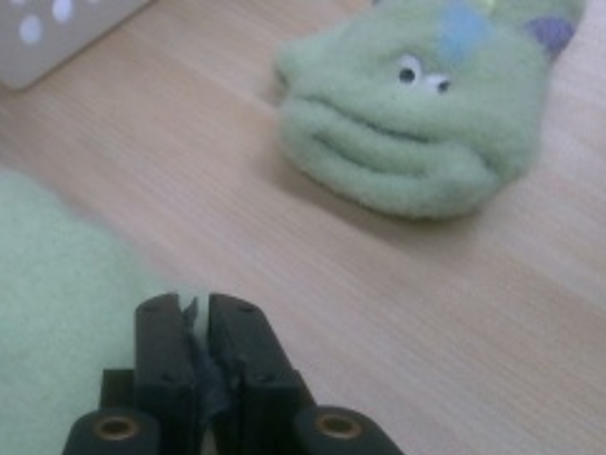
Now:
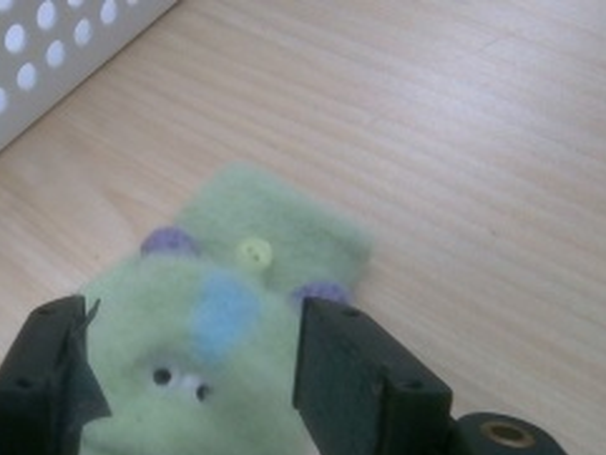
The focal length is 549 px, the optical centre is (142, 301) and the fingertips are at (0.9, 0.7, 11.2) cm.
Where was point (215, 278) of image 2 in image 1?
[454, 3]
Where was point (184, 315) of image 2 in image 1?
[432, 24]
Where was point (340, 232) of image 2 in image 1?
out of view
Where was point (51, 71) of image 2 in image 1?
out of view
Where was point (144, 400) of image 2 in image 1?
[395, 88]
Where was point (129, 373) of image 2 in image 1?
[384, 63]
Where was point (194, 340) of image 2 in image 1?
[441, 42]
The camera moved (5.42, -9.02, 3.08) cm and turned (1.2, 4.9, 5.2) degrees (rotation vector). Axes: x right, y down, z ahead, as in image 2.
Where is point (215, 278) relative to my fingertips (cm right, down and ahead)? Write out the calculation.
Match in image 1: (454, 3)
Lens distortion: small
With the camera's turn undone = (454, 3) rotated by (-1.2, -4.9, -5.2) degrees = (366, 6)
Parallax in y = 6 - 278 = -272 px
Pixels from centre = 6 - 301 = -295 px
Depth = (focal length * move down - pixels from centre * move ahead) / parallax = (549 * (-9.02) - (-295) * 3.08) / (-272) = (-4951.98 - (-908.6)) / (-272) = -4043.38 / (-272) = 14.9 cm
Right of the camera = (x - centre x) * depth / focal length = (215 - 142) * 14.9 / 549 = 2.0 cm
Down from the camera = (y - centre y) * depth / focal length = (278 - 301) * 14.9 / 549 = -0.6 cm
From the fingertips = (right, down, depth) - fingertips = (2.0, -0.6, 14.9) - (0.9, 0.7, 11.2) = (1.1, -1.3, 3.7) cm
Between the fingers? no
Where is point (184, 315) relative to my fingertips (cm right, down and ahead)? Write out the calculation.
Match in image 1: (432, 24)
Lens distortion: small
With the camera's turn undone = (432, 24) rotated by (-1.2, -4.9, -5.2) degrees = (348, 27)
Parallax in y = 27 - 315 = -288 px
Pixels from centre = 27 - 301 = -274 px
Depth = (focal length * move down - pixels from centre * move ahead) / parallax = (549 * (-9.02) - (-274) * 3.08) / (-288) = (-4951.98 - (-843.92)) / (-288) = -4108.06 / (-288) = 14.3 cm
Right of the camera = (x - centre x) * depth / focal length = (184 - 142) * 14.3 / 549 = 1.1 cm
Down from the camera = (y - centre y) * depth / focal length = (315 - 301) * 14.3 / 549 = 0.4 cm
From the fingertips = (right, down, depth) - fingertips = (1.1, 0.4, 14.3) - (0.9, 0.7, 11.2) = (0.2, -0.3, 3.1) cm
Between the fingers? no
